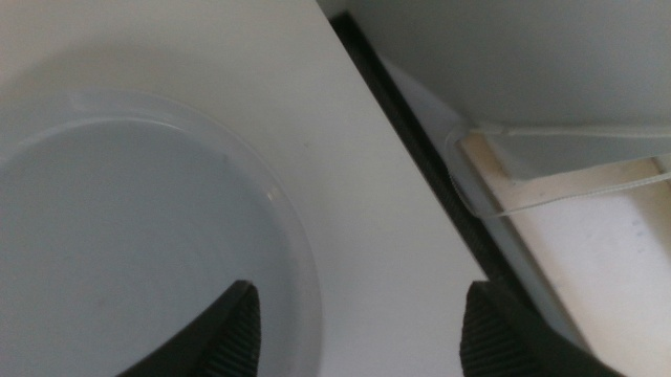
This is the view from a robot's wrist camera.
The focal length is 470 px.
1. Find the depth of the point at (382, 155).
approx. 0.204 m
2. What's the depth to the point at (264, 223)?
approx. 0.203 m
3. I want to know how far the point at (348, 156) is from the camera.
approx. 0.205 m
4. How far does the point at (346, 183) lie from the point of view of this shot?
approx. 0.205 m
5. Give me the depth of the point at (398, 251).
approx. 0.202 m
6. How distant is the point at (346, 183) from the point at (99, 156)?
approx. 0.109 m
